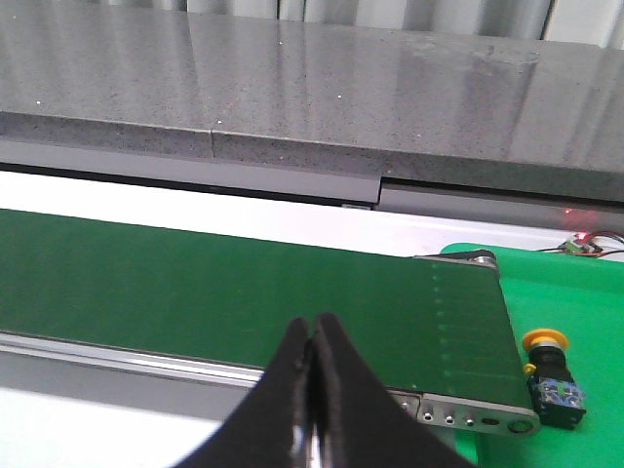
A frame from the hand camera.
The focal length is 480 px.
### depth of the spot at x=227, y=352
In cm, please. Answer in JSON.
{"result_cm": 35.7}

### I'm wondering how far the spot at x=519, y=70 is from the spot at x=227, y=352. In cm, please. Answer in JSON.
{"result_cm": 76.8}

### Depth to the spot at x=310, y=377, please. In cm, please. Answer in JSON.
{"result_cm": 8.7}

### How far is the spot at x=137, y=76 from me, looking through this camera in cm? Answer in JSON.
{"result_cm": 74.7}

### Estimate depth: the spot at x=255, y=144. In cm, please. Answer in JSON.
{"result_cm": 60.4}

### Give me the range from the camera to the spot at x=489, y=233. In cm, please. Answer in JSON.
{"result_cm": 61.3}

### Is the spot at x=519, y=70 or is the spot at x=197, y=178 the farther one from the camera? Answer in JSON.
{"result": "spot at x=519, y=70"}

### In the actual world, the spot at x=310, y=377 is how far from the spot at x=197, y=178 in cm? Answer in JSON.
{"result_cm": 60.3}

